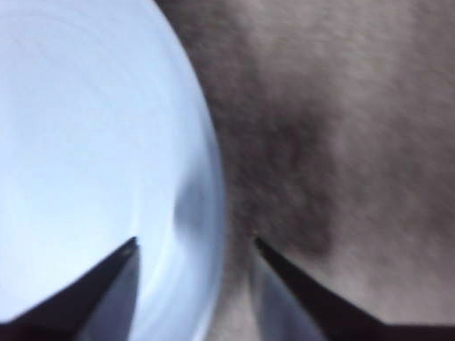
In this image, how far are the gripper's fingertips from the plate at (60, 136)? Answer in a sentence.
Measured at the fingertips, my distance to the plate at (60, 136) is 2.7 in.

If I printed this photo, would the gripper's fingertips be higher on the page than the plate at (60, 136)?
No.

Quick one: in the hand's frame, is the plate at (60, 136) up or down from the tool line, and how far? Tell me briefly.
Move 1.2 in up.

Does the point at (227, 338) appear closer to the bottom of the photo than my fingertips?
Yes.

